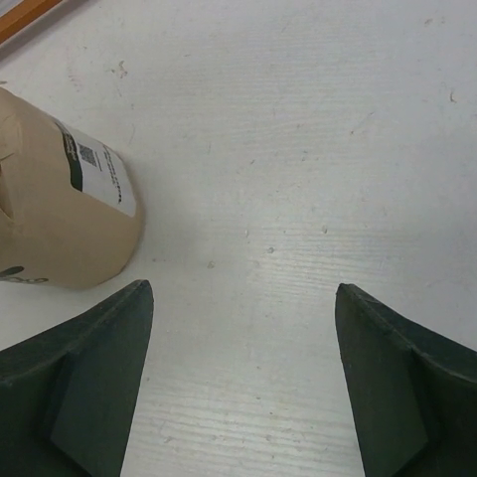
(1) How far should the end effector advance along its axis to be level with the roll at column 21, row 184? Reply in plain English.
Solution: The remaining forward travel before the fingers are even with the roll at column 21, row 184 is 7.8 cm.
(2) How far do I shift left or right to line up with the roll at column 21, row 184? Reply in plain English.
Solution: The lateral offset of the roll at column 21, row 184 from the gripper fingertips is 11.3 cm to the left.
